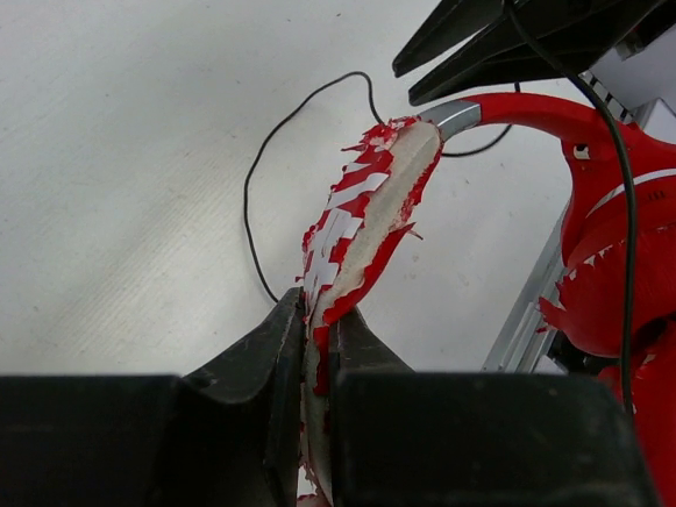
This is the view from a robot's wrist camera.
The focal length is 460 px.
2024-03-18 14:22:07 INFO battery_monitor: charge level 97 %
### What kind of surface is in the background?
A plain, whitish surface

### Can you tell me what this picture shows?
A dark gripper is holding a worn, curved object with torn red and white covering over a pale surface, with a black cable and more red material nearby.

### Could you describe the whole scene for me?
Dark gripper jaws at the bottom hold a curved piece whose red and white covering is ragged and peeling, exposing a pale inside. A thin black cable loops across the whitish surface behind it. On the right there is more torn red material, and dark pointed shapes reach in from the top right.

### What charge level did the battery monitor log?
97 %

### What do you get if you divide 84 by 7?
Dividing 84 by 7 gives 12.

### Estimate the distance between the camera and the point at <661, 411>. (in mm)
145 mm

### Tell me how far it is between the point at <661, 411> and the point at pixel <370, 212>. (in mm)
118 mm

